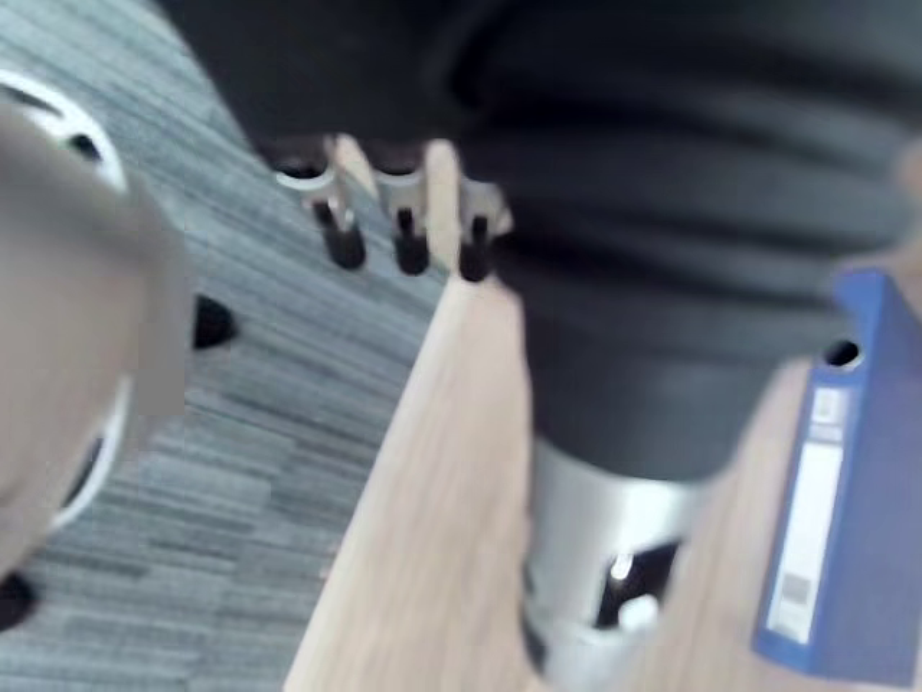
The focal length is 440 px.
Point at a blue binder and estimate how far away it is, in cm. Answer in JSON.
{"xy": [840, 613], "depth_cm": 30.6}
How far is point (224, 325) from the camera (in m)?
0.542
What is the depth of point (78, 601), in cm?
47.2
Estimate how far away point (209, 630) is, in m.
0.536
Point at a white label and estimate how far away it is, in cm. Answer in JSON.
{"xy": [798, 575], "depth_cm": 30.5}
